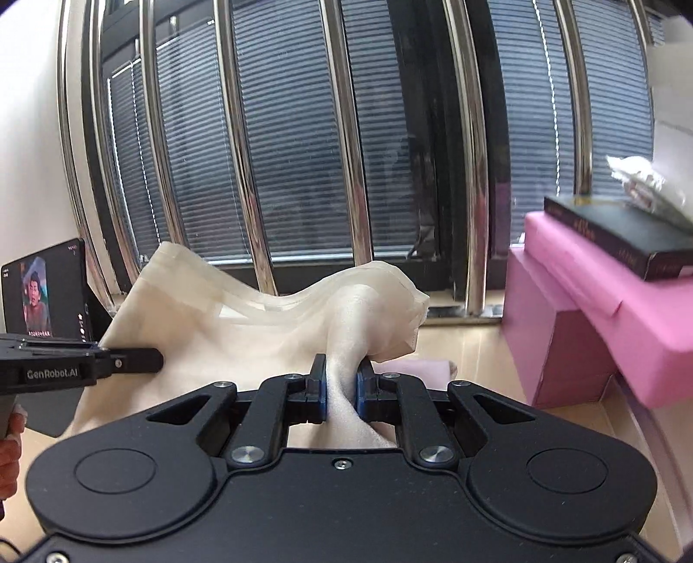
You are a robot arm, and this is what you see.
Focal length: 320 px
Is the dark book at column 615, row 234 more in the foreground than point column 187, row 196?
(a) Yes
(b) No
(a) Yes
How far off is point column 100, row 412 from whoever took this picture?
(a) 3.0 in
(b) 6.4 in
(b) 6.4 in
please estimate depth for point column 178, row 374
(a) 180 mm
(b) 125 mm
(a) 180 mm
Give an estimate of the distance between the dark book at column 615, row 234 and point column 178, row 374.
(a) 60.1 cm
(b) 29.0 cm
(b) 29.0 cm
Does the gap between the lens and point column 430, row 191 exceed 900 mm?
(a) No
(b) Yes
(a) No
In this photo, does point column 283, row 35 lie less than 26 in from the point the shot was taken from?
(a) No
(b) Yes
(b) Yes
